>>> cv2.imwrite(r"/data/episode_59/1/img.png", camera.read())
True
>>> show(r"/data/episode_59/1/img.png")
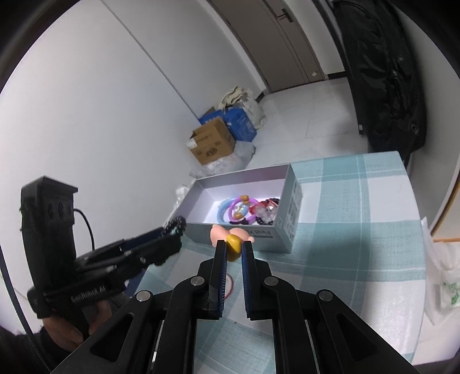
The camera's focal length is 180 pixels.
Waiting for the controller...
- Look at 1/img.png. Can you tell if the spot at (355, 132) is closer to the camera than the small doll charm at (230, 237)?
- No
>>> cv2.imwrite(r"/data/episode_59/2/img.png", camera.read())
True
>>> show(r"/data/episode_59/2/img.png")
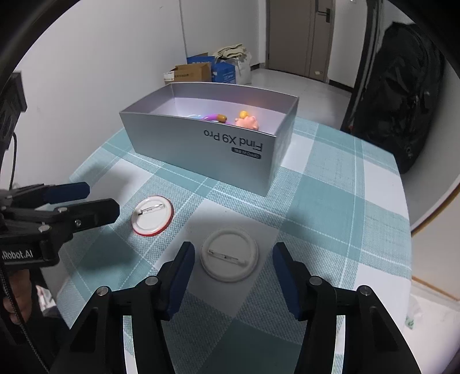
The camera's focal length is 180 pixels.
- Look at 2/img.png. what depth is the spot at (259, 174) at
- Its depth is about 137 mm.
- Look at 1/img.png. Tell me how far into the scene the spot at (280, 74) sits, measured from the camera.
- I'd say 1866 mm.
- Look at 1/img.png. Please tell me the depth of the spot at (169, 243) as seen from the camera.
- Estimated at 140 mm.
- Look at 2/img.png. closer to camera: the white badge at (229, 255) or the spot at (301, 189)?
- It's the white badge at (229, 255).
